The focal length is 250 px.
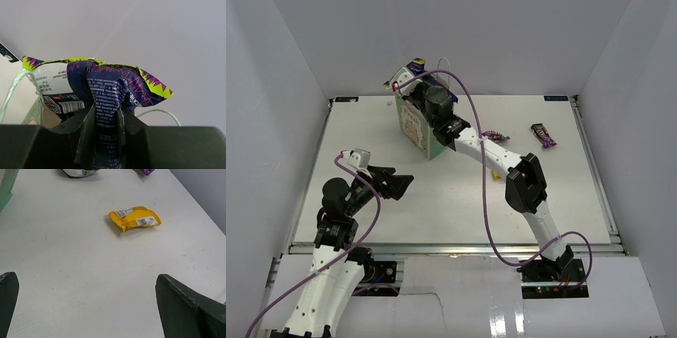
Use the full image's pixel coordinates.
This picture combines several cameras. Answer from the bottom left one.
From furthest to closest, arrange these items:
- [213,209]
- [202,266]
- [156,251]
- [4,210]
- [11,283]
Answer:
[213,209]
[202,266]
[156,251]
[4,210]
[11,283]

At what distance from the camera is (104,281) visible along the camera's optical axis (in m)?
0.465

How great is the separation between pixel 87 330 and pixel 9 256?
173 mm

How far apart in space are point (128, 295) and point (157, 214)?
10.80 inches

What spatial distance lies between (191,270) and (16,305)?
0.408 metres

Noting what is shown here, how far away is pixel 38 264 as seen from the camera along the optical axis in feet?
1.360

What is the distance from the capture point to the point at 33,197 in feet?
1.597

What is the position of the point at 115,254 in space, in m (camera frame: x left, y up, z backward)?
(-0.005, -0.003, -0.514)

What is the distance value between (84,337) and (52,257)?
0.146 metres

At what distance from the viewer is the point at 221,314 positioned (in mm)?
87

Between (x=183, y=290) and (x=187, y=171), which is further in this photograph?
(x=187, y=171)

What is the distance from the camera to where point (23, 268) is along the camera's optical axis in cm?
39.8

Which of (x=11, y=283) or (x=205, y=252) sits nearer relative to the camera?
(x=11, y=283)

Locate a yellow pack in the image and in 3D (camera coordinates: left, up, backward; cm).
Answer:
(134, 219), at (-4.6, 7.5, -55.4)

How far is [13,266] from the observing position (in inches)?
15.38

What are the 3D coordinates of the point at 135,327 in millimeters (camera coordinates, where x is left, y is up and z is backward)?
(-39, -130, -446)

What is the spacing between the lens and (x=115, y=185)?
0.640 meters

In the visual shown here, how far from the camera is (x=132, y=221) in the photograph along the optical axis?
1.799 ft
